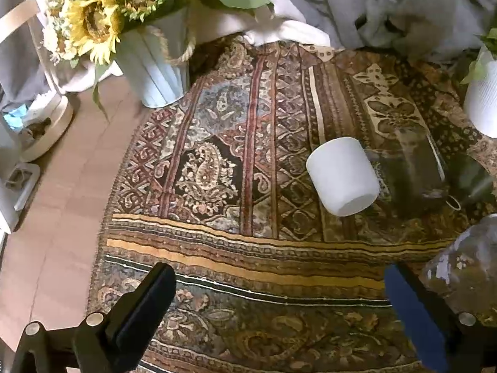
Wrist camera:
For the white cup at 343,176, the width is 6.2 cm.
Going straight from the patterned cloth at 280,346 to the sunflower vase at 157,82 covers 39.6 cm.
The estimated depth of the white cup at 343,176 from the camera is 25.0 cm.
